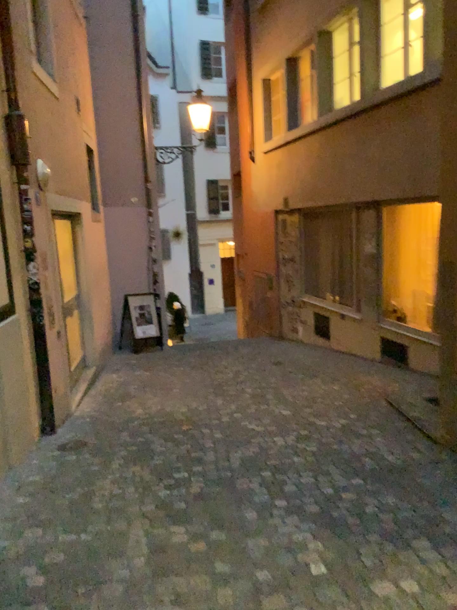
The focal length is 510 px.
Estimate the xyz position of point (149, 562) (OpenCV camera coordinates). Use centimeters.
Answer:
(-36, 123, 236)

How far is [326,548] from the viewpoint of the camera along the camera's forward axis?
8.16 ft

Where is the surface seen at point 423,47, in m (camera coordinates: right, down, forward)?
(1.34, -1.72, 3.48)

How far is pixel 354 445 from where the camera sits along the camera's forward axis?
3.81m

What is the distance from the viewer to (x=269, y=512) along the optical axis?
287cm

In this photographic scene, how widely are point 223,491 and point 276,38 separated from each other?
2.89 m

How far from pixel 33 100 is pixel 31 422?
298 cm

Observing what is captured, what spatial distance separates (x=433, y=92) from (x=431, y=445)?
259 cm

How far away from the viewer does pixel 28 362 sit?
4.18m

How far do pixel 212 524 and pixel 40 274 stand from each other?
115 inches

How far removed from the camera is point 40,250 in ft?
15.3

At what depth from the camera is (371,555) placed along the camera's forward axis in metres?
2.41

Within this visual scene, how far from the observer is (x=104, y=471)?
3561 mm

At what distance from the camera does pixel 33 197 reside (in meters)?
4.46

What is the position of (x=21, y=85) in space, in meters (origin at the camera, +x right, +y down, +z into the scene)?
(-1.78, -1.84, 4.39)

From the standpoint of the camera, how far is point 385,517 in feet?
9.22

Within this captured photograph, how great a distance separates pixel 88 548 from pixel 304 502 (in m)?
1.24

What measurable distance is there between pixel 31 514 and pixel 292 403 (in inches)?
105
